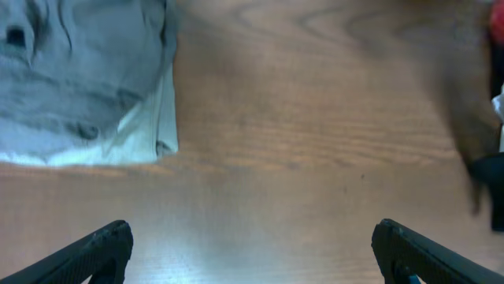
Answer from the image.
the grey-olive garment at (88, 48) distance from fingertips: 301 mm.
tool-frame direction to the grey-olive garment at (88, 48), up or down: Up.
